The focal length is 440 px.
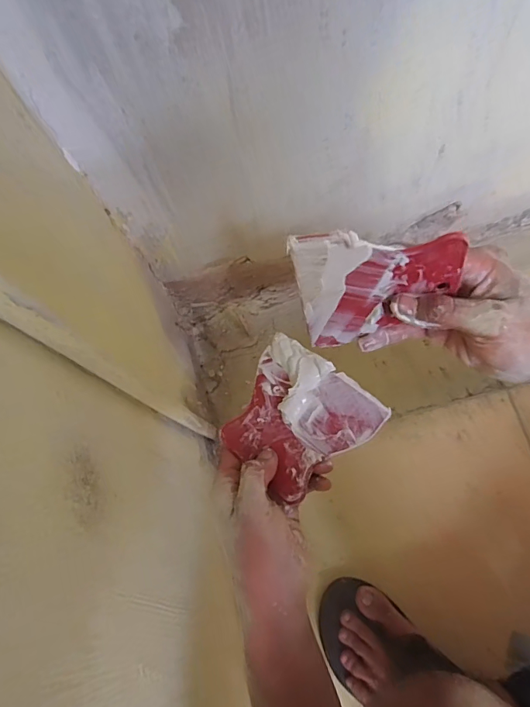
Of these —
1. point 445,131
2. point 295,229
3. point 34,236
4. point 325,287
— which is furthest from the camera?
point 295,229

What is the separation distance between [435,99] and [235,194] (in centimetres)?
18.8

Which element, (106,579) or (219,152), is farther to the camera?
(219,152)

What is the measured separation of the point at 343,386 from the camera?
372 millimetres

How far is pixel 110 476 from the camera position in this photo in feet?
0.913

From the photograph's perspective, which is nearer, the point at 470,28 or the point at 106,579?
the point at 106,579

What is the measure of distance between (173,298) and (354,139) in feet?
0.989

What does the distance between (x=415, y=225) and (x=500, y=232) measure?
167 millimetres

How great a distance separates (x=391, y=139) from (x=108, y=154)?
0.248 m

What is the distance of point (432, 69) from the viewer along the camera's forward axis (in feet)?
1.107

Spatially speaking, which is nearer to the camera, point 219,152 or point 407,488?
point 219,152

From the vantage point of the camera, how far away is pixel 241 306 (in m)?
0.653

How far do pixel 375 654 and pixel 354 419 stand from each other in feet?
1.213

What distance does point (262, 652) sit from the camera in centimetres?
31.1

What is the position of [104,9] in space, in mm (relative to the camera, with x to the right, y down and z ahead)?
(-89, -191, 243)

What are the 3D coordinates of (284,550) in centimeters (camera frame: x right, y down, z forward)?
(1.4, 14.4, 32.0)

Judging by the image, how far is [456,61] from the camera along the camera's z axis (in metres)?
0.338

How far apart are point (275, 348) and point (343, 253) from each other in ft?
0.480

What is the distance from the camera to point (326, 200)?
1.505ft

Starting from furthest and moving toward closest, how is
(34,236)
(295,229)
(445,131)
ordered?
1. (295,229)
2. (445,131)
3. (34,236)

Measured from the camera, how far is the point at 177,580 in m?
0.366

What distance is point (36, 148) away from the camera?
276 millimetres

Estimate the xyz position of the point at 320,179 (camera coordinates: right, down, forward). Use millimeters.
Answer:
(54, -169, 426)
